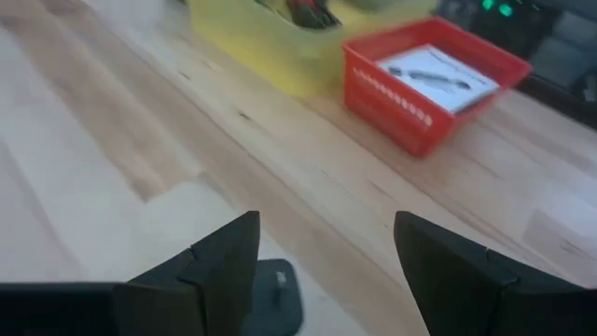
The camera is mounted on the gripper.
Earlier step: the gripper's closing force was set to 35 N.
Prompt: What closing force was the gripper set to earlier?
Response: 35 N

Prompt: Which one's nearer, pixel column 337, row 193 or pixel column 467, row 96?
Response: pixel column 337, row 193

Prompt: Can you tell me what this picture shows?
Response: A blurry view past two black gripper fingers of a wooden tabletop with a red container and a yellow container near the back.

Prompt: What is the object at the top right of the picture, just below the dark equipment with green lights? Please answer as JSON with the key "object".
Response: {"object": "red tray"}

Prompt: distance from camera to the point at column 276, row 293? [mm]
Response: 123 mm

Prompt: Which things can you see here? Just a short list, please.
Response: Red tray, yellow bin, wooden table, black gripper fingers, small dark object

Prompt: camera to pixel column 163, row 175 distance pls
[mm]
Response: 203 mm

Prompt: How far away does pixel column 520, row 66 sit from the point where this was shot? [mm]
Response: 279 mm

